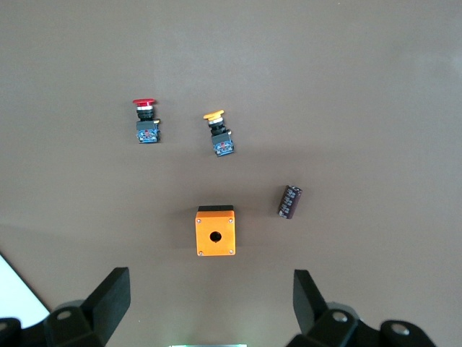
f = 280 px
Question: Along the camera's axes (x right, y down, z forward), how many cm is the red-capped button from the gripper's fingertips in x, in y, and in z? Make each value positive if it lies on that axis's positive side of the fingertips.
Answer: (-15.3, -18.6, 32.9)

